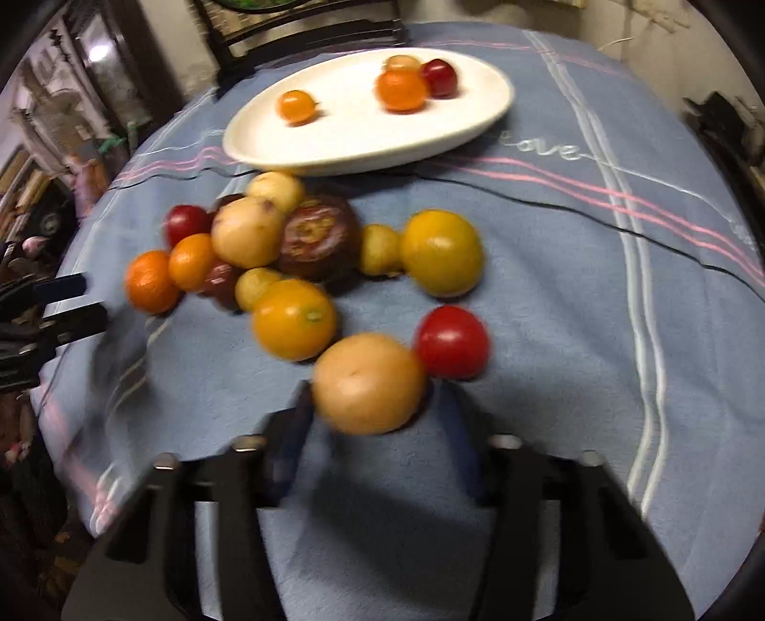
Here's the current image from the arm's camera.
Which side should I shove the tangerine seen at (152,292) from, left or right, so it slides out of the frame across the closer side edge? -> right
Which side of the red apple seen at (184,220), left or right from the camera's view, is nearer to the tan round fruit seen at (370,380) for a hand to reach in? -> right
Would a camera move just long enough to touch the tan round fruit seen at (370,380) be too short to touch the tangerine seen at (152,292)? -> yes
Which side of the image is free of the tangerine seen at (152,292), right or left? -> right
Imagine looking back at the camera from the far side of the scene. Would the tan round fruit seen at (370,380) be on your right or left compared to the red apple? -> left
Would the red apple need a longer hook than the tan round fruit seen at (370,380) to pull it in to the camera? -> yes
